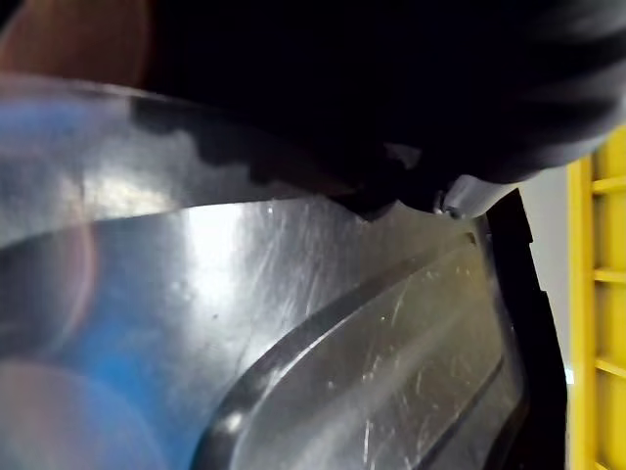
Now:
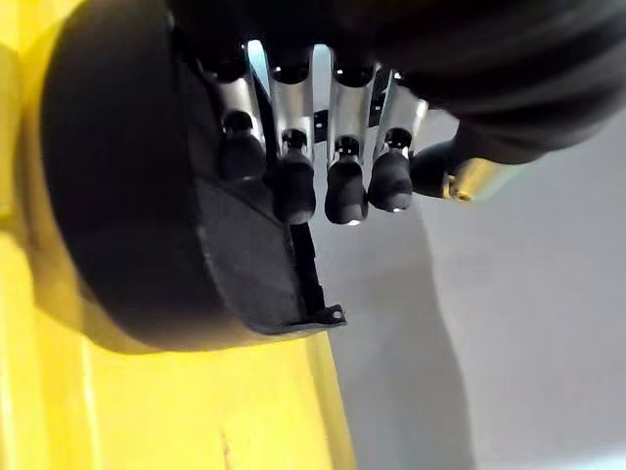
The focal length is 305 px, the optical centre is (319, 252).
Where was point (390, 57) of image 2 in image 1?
on the gripper
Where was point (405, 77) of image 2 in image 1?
on the gripper
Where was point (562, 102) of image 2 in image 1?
on the gripper
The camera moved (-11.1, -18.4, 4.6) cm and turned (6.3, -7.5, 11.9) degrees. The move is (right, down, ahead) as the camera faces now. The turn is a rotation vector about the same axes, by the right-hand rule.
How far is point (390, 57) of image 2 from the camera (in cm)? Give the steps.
Match in image 1: it moves with the camera, so can't triangulate
Estimated depth ≈ 5.6 cm
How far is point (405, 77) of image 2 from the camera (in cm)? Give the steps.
Match in image 1: it moves with the camera, so can't triangulate
Estimated depth ≈ 6.2 cm
